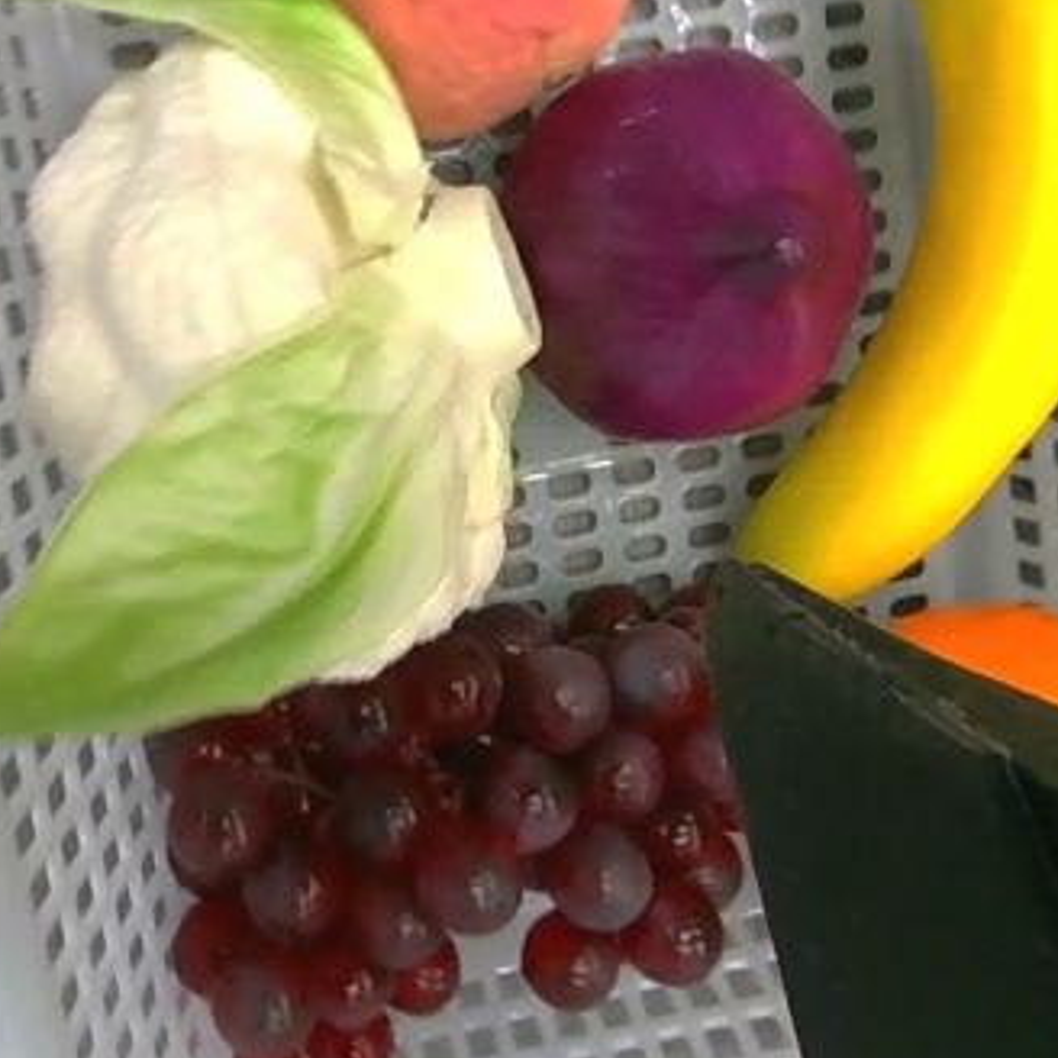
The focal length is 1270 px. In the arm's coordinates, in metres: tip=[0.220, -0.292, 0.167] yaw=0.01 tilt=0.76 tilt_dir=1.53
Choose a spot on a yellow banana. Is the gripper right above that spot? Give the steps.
Yellow banana: pixel (1040, 188)
Going straight down, the gripper lands at: (329, 535)
Offset right in the picture: about 0.129 m
Offset up in the picture: about 0.052 m
Picture right, in the arm's axes = (cos(yaw), sin(yaw)) = (cos(0.01), sin(0.01)) = (1.000, 0.010)
Picture up, in the arm's axes = (-sin(yaw), cos(yaw)) = (-0.010, 1.000)
Move = offset right * picture right + offset up * picture up = 0.129 * (1.000, 0.010) + 0.052 * (-0.010, 1.000) = (0.128, 0.053) m
New position = tip + move = (0.220, -0.292) + (0.128, 0.053) = (0.348, -0.239) m
Distance to move = sqrt(0.128^2 + 0.053^2) = 0.139 m
Lined up (within 0.02 m)? 0.139 >= 0.02, so no
